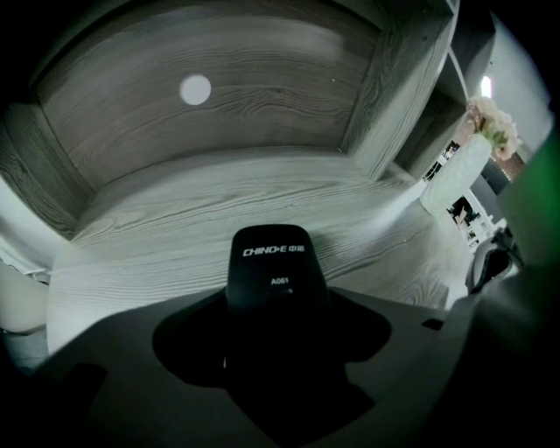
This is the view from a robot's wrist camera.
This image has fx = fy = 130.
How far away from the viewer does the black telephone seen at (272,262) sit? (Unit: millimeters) Around 96 mm
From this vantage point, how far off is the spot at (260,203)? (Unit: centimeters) Around 16.0 cm
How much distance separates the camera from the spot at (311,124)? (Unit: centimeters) Around 22.5 cm
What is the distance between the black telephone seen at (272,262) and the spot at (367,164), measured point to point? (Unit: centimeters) Around 26.6 cm
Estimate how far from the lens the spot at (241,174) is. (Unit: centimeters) Around 18.7 cm
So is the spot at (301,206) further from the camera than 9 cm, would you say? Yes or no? Yes
